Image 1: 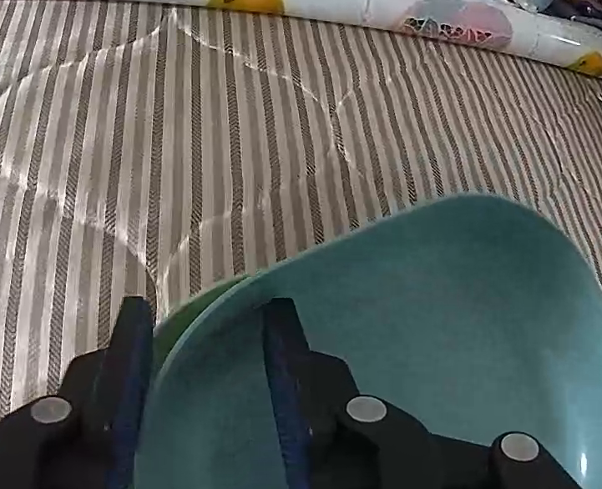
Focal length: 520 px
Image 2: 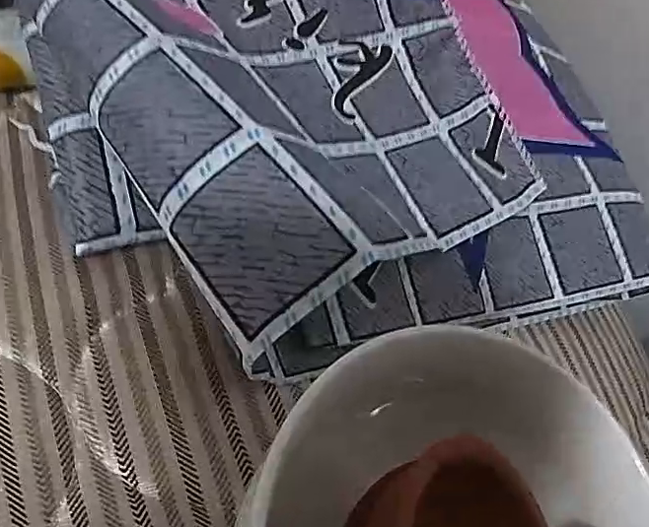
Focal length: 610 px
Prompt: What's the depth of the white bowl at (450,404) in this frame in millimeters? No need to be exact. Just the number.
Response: 149

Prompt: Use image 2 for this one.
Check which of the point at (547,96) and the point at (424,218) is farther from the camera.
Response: point at (547,96)

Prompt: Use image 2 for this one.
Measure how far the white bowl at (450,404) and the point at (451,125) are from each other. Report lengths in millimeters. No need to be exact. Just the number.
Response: 136

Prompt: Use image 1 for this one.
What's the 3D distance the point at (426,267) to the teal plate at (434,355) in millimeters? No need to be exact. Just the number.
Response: 28

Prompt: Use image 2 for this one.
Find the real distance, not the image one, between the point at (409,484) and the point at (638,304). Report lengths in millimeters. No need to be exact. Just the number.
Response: 373

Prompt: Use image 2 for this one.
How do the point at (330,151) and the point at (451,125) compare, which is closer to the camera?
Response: point at (330,151)

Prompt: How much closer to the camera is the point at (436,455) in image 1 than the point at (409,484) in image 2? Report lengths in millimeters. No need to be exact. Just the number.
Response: 40

